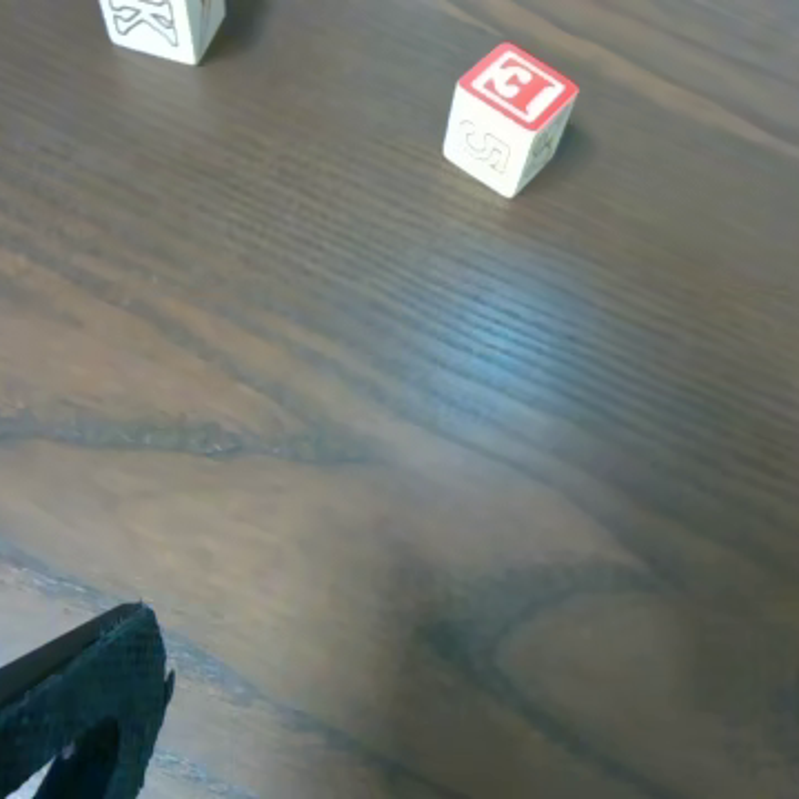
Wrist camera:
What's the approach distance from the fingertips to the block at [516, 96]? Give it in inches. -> 7 in
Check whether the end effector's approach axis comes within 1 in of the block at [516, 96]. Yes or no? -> no
